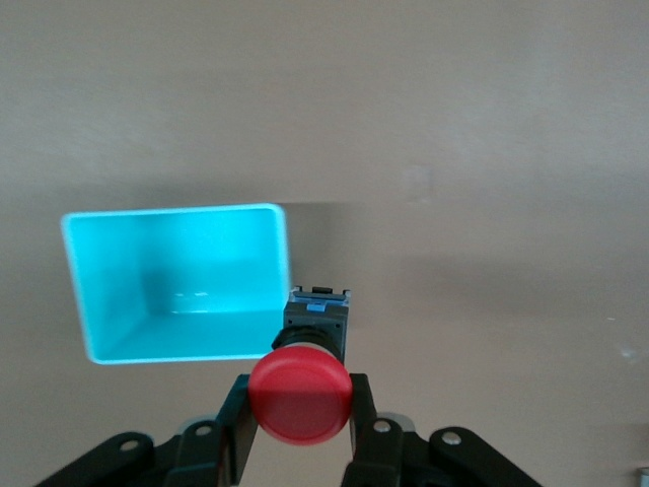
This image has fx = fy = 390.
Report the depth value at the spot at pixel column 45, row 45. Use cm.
About 29.5 cm.
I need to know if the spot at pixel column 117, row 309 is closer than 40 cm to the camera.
Yes.
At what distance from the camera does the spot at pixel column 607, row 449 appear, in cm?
About 37.1 cm.
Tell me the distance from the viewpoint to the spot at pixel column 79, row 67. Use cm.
About 29.8 cm.
